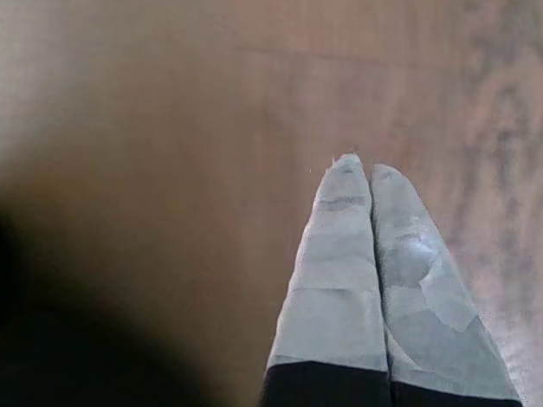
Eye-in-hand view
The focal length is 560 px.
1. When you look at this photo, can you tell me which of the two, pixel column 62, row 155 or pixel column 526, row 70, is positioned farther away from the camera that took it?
pixel column 62, row 155
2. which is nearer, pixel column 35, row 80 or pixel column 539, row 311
The closer one is pixel column 539, row 311.
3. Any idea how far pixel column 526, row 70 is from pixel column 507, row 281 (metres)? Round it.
Approximately 0.15 m.
